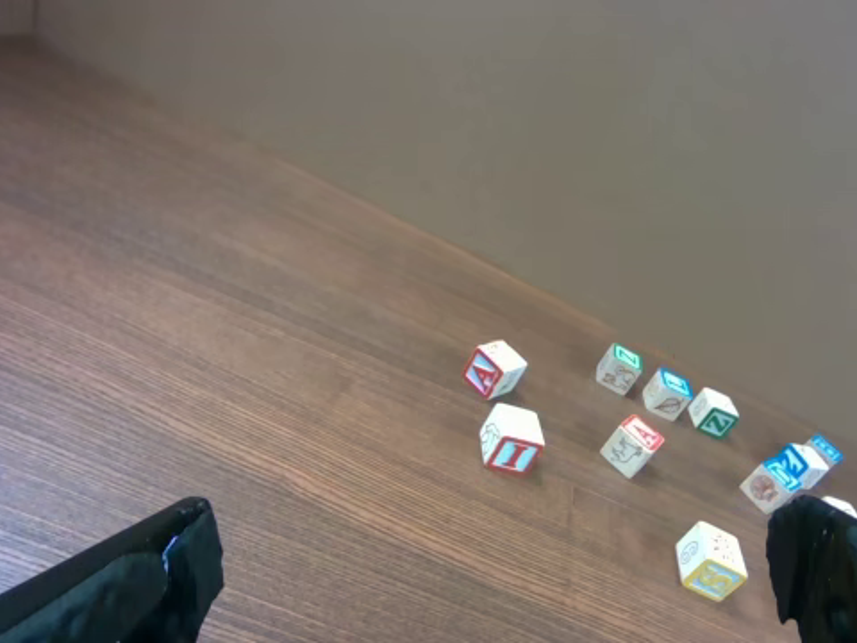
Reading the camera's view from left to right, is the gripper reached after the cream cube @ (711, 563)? no
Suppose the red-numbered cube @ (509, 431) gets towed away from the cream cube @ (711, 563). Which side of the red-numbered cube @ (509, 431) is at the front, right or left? left
